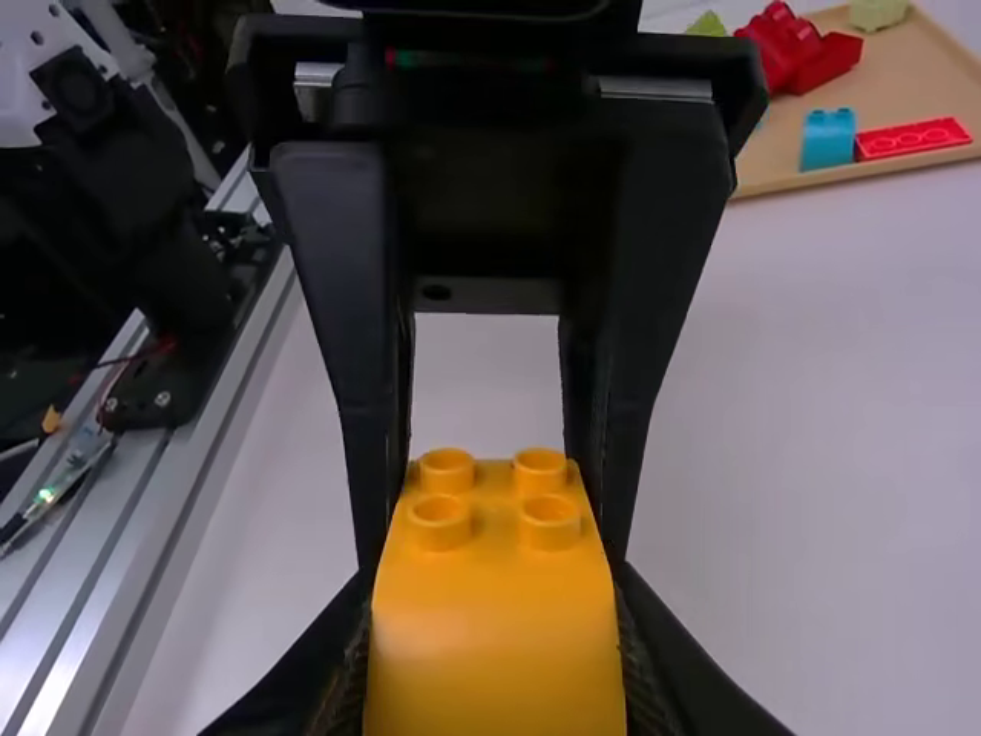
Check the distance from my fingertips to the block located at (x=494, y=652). Approx. 2.1 cm
